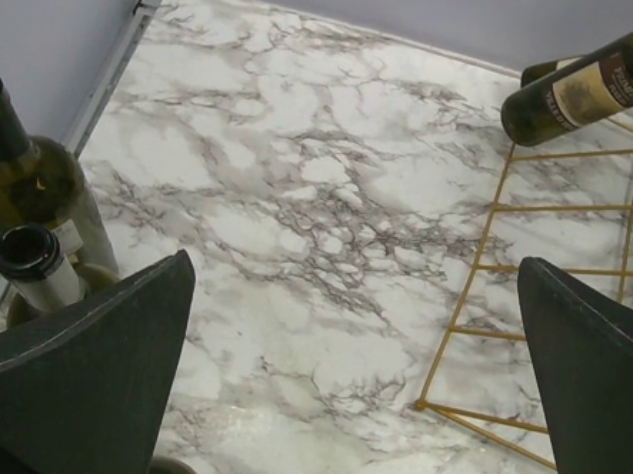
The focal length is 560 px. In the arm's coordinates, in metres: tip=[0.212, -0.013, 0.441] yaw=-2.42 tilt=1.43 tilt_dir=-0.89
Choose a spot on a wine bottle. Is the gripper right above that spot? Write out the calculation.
Wine bottle: pixel (27, 256)
Where the gripper would land: (253, 458)
Gap right in the picture ≈ -0.133 m
Gap up in the picture ≈ 0.057 m
Picture right, in the arm's axes = (cos(yaw), sin(yaw)) = (cos(-2.42), sin(-2.42)) = (-0.751, -0.661)
Picture up, in the arm's axes = (-sin(yaw), cos(yaw)) = (0.661, -0.751)
Move = gap right × picture right + gap up × picture up = -0.133 × (-0.751, -0.661) + 0.057 × (0.661, -0.751) = (0.138, 0.045) m
New position = tip + move = (0.212, -0.013) + (0.138, 0.045) = (0.350, 0.032) m
Distance to move = √(0.138² + 0.045²) = 0.145 m
Lined up (within 0.02 m)? 0.145 ≥ 0.02, so no
